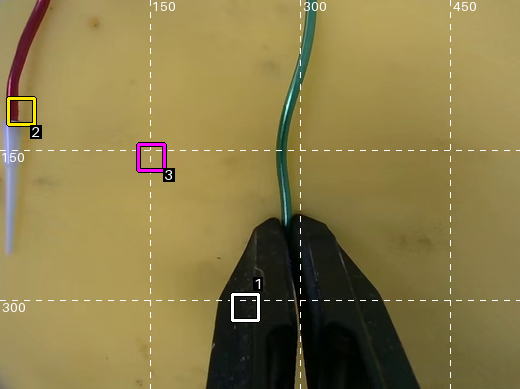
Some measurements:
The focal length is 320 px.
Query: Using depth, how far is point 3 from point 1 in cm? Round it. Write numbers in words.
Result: seven centimetres
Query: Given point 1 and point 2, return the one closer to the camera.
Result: point 1
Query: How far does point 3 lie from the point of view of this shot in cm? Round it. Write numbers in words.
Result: eleven centimetres
